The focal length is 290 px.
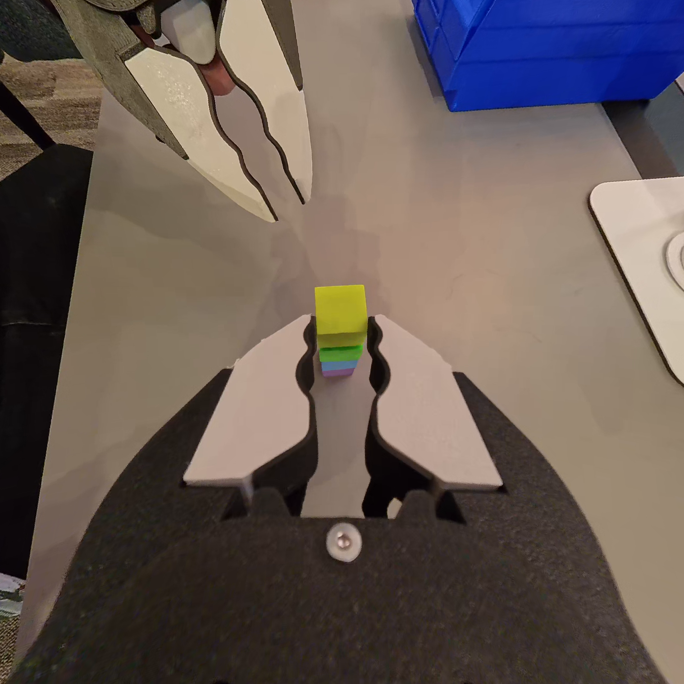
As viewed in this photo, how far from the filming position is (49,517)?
7.72 inches

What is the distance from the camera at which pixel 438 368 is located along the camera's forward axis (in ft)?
0.31

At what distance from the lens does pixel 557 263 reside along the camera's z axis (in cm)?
28.0

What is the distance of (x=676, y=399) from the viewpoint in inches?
9.58

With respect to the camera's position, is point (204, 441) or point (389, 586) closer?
point (389, 586)

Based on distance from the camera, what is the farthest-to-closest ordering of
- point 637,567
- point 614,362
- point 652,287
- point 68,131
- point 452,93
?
1. point 68,131
2. point 452,93
3. point 652,287
4. point 614,362
5. point 637,567

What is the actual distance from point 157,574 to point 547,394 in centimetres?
27.9

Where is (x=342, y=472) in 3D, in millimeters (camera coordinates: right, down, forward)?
(1, 97, 215)

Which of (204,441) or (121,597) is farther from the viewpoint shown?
(204,441)

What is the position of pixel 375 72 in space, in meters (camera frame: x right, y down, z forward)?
(0.041, -0.325, 0.351)

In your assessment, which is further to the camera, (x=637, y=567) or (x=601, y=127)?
(x=601, y=127)

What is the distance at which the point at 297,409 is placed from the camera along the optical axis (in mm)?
79

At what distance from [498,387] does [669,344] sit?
0.533 feet

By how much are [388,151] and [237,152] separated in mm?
212

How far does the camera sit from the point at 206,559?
0.05 meters

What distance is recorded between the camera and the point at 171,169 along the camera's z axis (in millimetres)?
291

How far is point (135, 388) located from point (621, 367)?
0.40 meters

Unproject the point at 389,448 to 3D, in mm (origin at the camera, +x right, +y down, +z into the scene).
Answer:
(11, 26, 69)

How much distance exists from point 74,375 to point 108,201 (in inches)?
6.60

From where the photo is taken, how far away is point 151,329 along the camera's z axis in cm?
24.0

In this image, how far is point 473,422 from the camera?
76 mm

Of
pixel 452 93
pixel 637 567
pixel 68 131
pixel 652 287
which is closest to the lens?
pixel 637 567

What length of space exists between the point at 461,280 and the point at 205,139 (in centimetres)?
22.3
